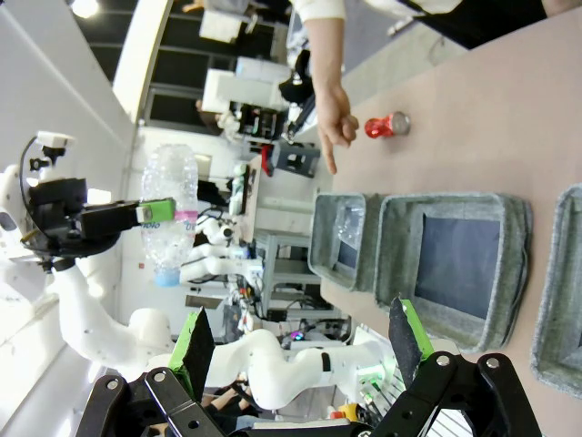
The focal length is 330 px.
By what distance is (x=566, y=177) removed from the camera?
0.33 meters

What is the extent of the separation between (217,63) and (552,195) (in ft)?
19.87

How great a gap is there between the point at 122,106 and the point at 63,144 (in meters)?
5.05

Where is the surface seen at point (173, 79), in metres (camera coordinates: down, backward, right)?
(-2.588, -5.245, -2.060)

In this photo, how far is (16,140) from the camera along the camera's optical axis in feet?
5.79

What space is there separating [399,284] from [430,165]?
0.807ft

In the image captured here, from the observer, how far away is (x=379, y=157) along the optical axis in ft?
2.64

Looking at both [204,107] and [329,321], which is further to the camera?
[204,107]

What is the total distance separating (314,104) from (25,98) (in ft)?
6.91

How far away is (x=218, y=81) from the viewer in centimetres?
492.6

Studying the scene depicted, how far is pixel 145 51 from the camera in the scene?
4894mm

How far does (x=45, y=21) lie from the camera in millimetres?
1686

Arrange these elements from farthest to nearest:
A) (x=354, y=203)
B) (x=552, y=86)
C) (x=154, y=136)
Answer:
(x=154, y=136)
(x=354, y=203)
(x=552, y=86)

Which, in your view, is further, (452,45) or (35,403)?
(35,403)

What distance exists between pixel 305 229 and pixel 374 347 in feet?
7.04

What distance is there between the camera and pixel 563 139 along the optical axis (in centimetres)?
33.3

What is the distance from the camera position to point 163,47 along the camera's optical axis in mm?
5095

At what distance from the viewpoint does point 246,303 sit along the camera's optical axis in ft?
7.73

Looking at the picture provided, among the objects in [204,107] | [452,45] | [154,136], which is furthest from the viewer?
[154,136]

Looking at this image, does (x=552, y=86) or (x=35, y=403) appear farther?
(x=35, y=403)

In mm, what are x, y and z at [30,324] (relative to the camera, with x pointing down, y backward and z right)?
(771, -1975, -2051)

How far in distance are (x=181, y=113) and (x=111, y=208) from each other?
5681 millimetres

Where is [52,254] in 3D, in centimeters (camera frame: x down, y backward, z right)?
(3.3, -32.2, -28.0)
